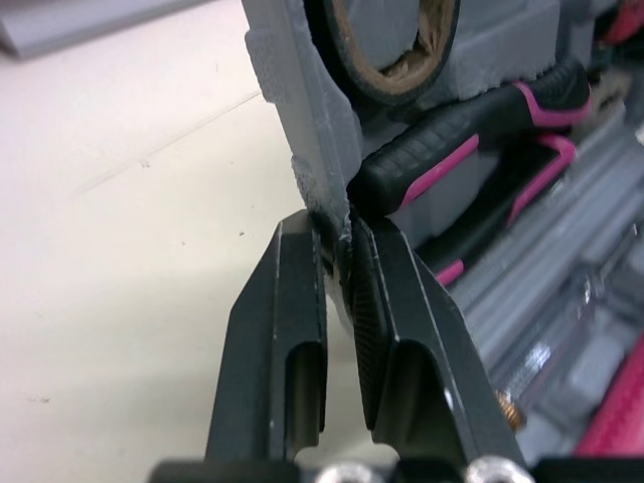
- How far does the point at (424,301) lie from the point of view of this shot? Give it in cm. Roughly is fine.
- That's 6 cm.
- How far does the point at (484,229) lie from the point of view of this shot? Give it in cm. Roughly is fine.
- That's 11 cm.
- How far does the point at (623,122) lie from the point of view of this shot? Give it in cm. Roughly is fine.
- That's 15 cm.
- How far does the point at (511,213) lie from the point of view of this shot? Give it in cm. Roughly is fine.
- That's 12 cm.
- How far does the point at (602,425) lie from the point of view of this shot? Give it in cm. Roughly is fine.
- That's 11 cm.
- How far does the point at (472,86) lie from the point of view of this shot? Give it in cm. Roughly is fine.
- That's 10 cm.
